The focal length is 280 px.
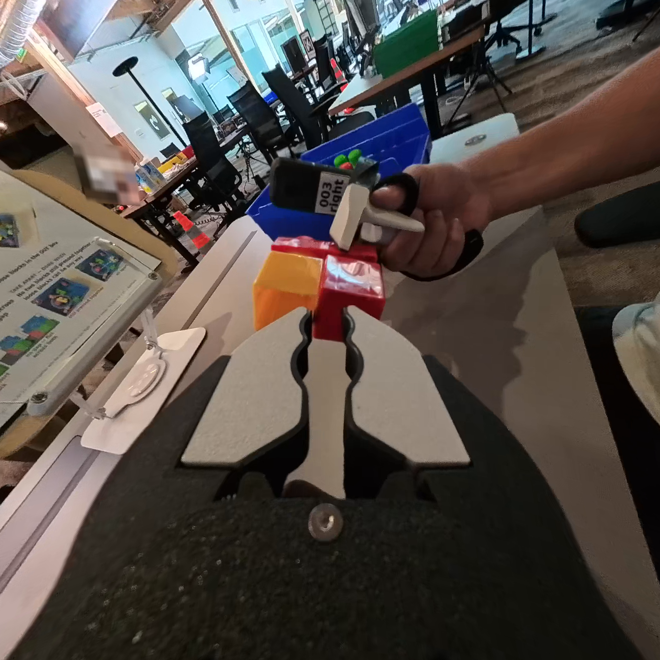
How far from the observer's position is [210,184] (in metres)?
2.69

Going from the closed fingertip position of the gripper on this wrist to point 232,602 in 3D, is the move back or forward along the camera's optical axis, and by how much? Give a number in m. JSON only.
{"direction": "back", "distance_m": 0.103}

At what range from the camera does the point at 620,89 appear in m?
0.24

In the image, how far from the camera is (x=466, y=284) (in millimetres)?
305

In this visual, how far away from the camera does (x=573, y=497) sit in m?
0.17

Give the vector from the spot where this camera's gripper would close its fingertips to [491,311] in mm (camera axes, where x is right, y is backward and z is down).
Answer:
(158, -126, -9)

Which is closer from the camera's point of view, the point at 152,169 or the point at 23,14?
the point at 152,169

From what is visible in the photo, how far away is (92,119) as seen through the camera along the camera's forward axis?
4308mm

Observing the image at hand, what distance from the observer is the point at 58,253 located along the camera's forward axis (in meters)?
0.36

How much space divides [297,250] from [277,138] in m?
3.83

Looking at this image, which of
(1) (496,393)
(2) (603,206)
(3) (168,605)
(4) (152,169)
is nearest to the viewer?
(3) (168,605)

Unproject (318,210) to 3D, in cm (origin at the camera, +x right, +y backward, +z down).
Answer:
(-1.2, -28.9, -12.5)

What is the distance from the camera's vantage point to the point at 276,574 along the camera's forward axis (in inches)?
1.69

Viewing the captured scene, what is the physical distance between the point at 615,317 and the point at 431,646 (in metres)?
0.48

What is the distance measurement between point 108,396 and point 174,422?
579 millimetres

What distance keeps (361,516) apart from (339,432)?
22.0 cm

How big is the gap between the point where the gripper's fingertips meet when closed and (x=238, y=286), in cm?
46.3

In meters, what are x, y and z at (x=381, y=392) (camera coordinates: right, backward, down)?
(0.015, -0.080, 0.018)

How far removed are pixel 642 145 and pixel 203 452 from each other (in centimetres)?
40.6

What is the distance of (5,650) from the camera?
0.27 meters

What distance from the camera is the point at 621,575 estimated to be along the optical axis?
0.461 feet

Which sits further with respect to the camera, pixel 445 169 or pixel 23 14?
pixel 23 14

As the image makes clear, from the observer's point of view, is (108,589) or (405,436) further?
(405,436)

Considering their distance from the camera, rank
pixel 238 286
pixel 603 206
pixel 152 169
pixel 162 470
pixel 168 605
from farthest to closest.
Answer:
1. pixel 152 169
2. pixel 238 286
3. pixel 603 206
4. pixel 162 470
5. pixel 168 605

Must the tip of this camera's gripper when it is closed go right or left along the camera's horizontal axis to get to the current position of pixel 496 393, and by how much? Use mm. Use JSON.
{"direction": "right", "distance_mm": 134}

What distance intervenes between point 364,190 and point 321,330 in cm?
10.3

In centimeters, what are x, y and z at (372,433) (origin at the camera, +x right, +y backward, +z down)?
(1.1, -6.9, 2.6)
